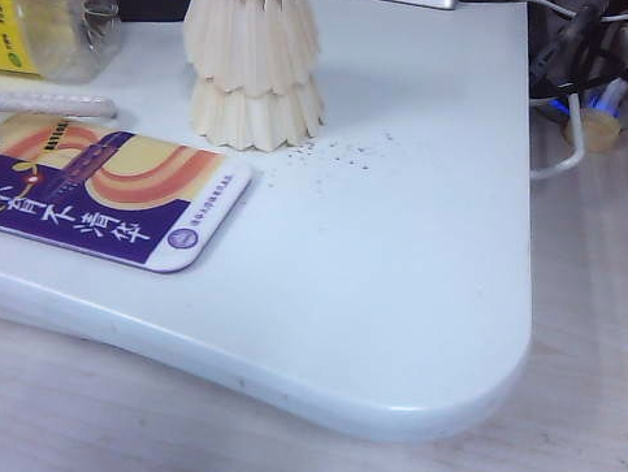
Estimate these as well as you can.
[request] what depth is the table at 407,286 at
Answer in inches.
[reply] 8.0 inches
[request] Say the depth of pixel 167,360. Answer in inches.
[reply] 7.4 inches
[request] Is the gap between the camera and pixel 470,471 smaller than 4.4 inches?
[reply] no
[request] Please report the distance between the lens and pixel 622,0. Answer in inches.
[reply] 18.3 inches
